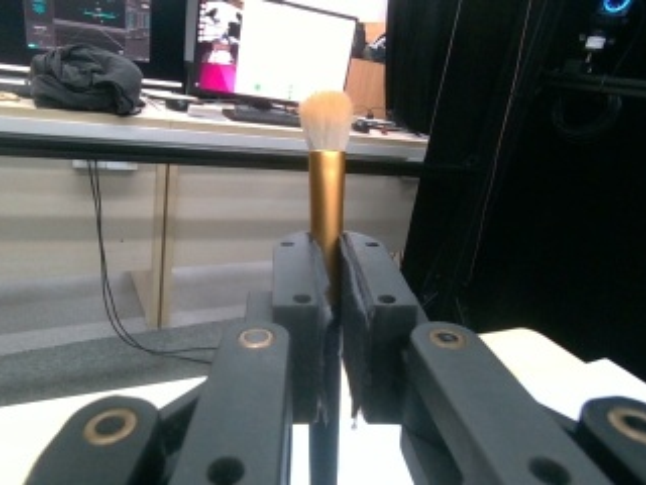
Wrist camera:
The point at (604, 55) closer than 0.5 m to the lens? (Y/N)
N
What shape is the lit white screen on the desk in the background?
The screen is rectangular.
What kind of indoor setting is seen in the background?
a room with a computer desk
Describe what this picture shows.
A dark robot gripper holds a brush with pale bristles and a gold-coloured collar upright, with a desk of computer monitors and a black curtain behind it.
